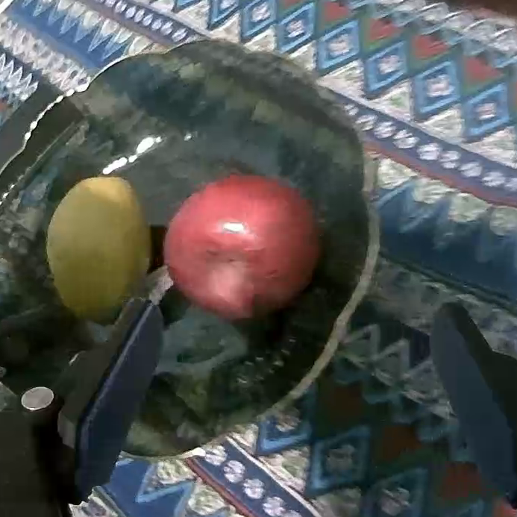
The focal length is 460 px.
The span of the red apple at pixel column 240, row 245 from edge to edge is 72 millimeters.
Taking depth into account, the yellow-green fruit at pixel column 99, row 242 and the red apple at pixel column 240, row 245 are 83 millimeters apart.
The yellow-green fruit at pixel column 99, row 242 sits 225 millimeters from the camera.
